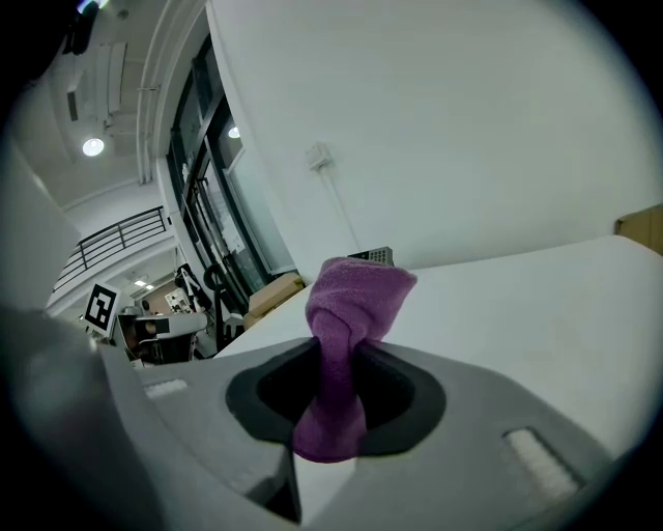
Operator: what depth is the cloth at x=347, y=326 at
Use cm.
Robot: The camera is 9.8 cm from the cloth at x=347, y=326.
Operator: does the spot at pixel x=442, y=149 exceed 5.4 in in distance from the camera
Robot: Yep.
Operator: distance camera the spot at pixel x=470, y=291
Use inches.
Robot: 10.5 in or so.
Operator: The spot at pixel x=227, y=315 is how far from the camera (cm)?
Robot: Looks like 338.0 cm.
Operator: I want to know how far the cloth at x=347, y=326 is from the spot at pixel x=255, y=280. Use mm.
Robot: Estimated: 2091 mm.
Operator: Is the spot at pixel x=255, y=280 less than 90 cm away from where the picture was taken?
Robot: Nope.
